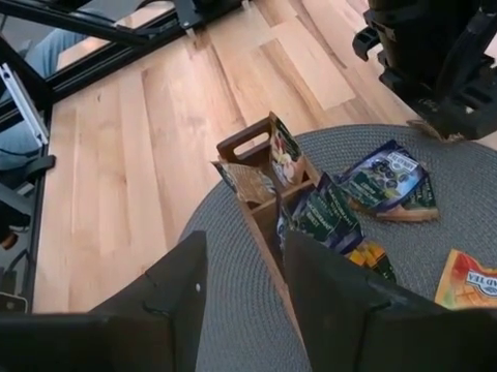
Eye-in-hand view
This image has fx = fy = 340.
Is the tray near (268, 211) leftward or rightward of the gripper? right
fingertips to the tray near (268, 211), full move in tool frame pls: 0.037 m right, 0.074 m down, 0.188 m forward
